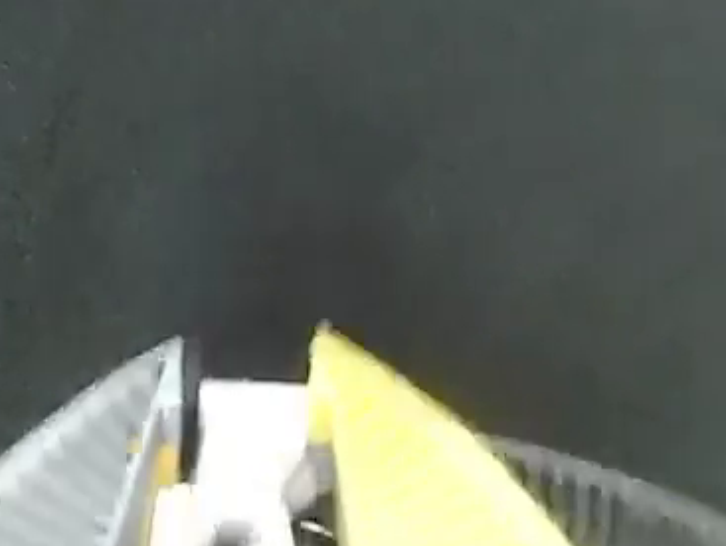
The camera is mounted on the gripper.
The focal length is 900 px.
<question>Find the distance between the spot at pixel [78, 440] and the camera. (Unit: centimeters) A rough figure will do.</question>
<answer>about 10cm</answer>
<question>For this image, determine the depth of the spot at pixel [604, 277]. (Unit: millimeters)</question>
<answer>about 349mm</answer>
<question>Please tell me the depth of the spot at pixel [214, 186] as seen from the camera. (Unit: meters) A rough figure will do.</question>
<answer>about 0.27m</answer>
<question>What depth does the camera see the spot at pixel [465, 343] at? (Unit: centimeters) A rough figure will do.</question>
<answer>about 31cm</answer>
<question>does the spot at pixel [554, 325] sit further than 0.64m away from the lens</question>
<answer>no</answer>
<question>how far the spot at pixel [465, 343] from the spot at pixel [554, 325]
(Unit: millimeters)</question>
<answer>about 40mm</answer>
